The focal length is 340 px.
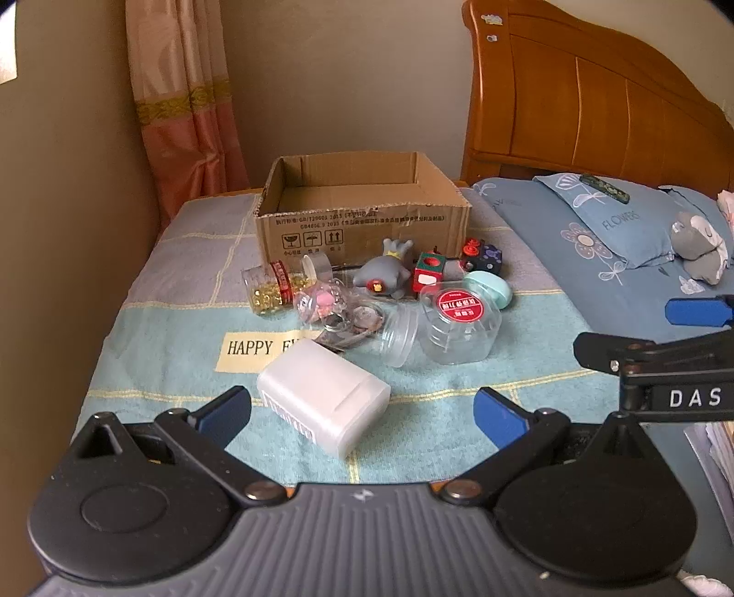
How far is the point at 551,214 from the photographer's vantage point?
78.4 cm

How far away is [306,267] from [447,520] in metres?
0.337

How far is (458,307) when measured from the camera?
31.0 centimetres

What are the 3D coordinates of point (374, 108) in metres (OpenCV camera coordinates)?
(0.036, -0.636, 0.953)

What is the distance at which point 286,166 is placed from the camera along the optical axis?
0.550 meters

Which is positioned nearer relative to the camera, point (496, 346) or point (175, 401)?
point (175, 401)

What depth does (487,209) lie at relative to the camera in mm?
558

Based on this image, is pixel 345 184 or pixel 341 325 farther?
pixel 345 184

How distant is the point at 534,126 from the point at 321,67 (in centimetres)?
67.1

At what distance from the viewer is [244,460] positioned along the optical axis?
0.768ft

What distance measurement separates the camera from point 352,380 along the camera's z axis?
0.246m

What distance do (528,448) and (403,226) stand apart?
0.340 metres

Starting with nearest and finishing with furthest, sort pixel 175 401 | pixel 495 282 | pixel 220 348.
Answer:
pixel 175 401 → pixel 220 348 → pixel 495 282

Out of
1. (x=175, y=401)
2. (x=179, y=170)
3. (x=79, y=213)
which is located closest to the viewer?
(x=175, y=401)

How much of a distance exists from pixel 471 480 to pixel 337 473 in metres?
0.193

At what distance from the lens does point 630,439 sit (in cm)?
6.8

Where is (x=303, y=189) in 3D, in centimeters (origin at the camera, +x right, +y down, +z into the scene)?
(-10.5, -20.9, 57.2)

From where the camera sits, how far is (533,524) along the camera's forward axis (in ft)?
0.150

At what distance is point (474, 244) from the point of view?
41.3cm

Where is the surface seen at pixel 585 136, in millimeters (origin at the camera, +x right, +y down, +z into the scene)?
(734, -572, 849)

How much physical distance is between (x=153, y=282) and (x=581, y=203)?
971mm

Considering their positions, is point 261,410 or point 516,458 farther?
point 261,410

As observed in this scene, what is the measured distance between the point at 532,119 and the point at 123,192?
1.114 metres
